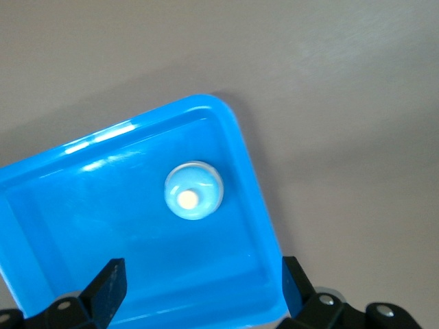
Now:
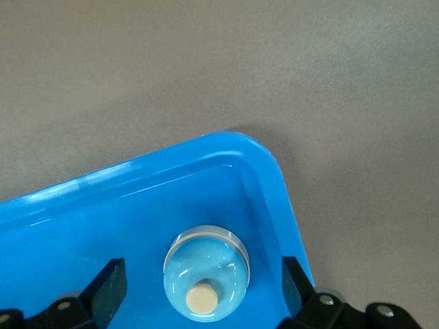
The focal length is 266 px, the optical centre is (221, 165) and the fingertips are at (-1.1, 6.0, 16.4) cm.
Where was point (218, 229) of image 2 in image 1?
[200, 162]
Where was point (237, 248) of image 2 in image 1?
[213, 173]
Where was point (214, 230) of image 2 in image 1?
[197, 162]
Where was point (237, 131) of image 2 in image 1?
[211, 95]
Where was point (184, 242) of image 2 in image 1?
[178, 170]
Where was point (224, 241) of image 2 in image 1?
[204, 169]
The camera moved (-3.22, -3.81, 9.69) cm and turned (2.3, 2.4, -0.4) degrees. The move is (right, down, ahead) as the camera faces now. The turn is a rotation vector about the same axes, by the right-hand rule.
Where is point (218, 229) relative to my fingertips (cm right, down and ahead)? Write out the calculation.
In image 1: (200, 162)
Lens distortion: small
Without the rotation = (200, 162) rotated by (-2.3, -2.4, 0.4) degrees = (189, 173)
Disparity in y = 173 - 229 = -56 px
Pixels from centre = 173 - 165 = 8 px
Depth = (focal length * move down - pixels from centre * move ahead) / disparity = (266 * (-3.81) - 8 * 9.69) / (-56) = (-1013.46 - 77.52) / (-56) = -1090.98 / (-56) = 19.5 cm
Right of the camera = (x - centre x) * depth / focal length = (218 - 221) * 19.5 / 266 = -0.2 cm
Down from the camera = (y - centre y) * depth / focal length = (229 - 165) * 19.5 / 266 = 4.7 cm
Offset = (right, down, depth) - fingertips = (-0.2, 4.7, 19.5) - (-1.1, 6.0, 16.4) = (0.9, -1.3, 3.1) cm
Between the fingers? no
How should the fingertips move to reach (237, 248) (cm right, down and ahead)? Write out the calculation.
In image 1: (213, 173)
Lens distortion: small
Without the rotation = (213, 173) rotated by (-2.3, -2.4, 0.4) degrees = (202, 184)
Disparity in y = 184 - 248 = -64 px
Pixels from centre = 184 - 165 = 19 px
Depth = (focal length * move down - pixels from centre * move ahead) / disparity = (266 * (-3.81) - 19 * 9.69) / (-64) = (-1013.46 - 184.11) / (-64) = -1197.57 / (-64) = 18.7 cm
Right of the camera = (x - centre x) * depth / focal length = (237 - 221) * 18.7 / 266 = 1.1 cm
Down from the camera = (y - centre y) * depth / focal length = (248 - 165) * 18.7 / 266 = 5.8 cm
Offset = (right, down, depth) - fingertips = (1.1, 5.8, 18.7) - (-1.1, 6.0, 16.4) = (2.2, -0.2, 2.3) cm
Between the fingers? no
